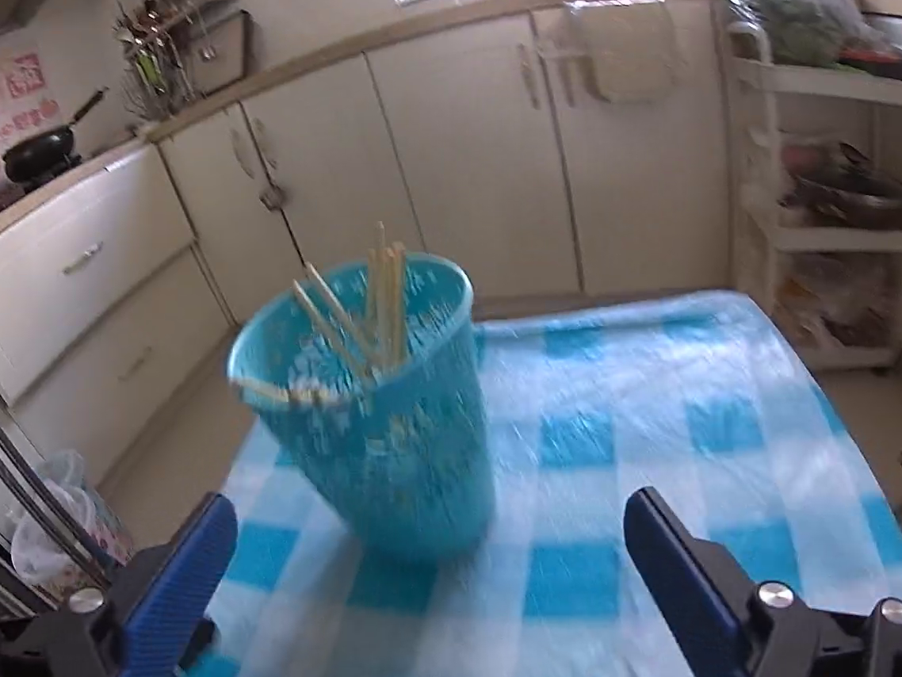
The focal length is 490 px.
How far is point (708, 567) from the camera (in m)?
0.078
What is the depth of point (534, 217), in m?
1.047
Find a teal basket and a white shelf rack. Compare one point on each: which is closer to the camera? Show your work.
Teal basket: at (398, 455), depth ≈ 21.7 cm
White shelf rack: at (763, 180), depth ≈ 66.5 cm
Compare the depths: 21.7 < 66.5
Answer: teal basket
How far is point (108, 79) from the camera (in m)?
1.427
